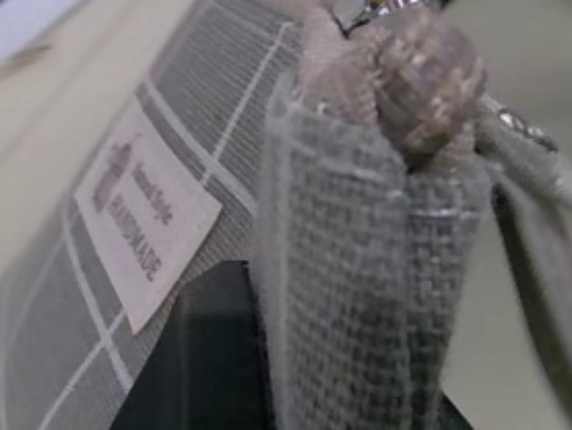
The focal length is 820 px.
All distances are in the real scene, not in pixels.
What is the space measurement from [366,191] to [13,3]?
43.8cm

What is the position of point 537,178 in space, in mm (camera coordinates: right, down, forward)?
(21, -3, 71)

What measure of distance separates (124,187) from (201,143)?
2.6 cm

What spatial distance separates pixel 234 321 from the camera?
0.240ft

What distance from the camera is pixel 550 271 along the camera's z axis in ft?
0.259

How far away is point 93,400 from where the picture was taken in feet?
0.441

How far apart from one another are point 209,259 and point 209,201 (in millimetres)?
11

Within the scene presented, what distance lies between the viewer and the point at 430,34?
6.5cm

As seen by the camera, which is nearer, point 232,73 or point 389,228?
point 389,228

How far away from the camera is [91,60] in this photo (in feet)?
1.306

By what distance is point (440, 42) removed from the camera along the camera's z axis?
6.5cm

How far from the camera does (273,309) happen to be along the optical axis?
0.063 m

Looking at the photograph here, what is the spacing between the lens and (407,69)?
64mm

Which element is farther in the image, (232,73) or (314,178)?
(232,73)

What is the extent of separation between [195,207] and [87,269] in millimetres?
37

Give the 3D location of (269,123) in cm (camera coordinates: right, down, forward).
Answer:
(-0.1, -0.7, 6.3)

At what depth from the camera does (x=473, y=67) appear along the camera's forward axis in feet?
0.219

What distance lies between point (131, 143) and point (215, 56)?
27 mm

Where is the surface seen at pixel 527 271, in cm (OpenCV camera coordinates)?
(2.3, 0.5, 8.0)

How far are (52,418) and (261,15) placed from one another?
0.269 feet
